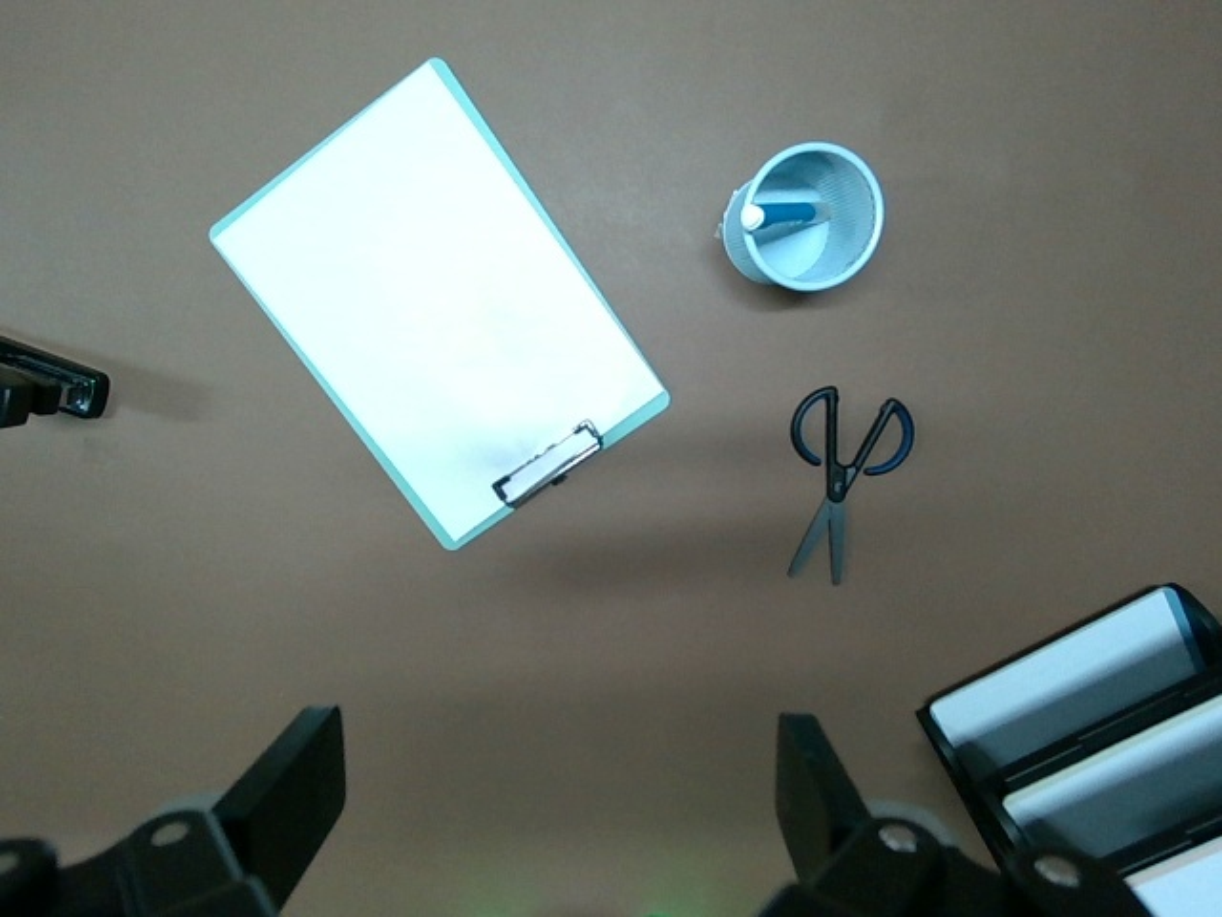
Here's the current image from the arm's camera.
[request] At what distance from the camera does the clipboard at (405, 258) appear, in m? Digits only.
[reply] 0.564
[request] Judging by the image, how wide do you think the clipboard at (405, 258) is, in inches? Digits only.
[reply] 8.8
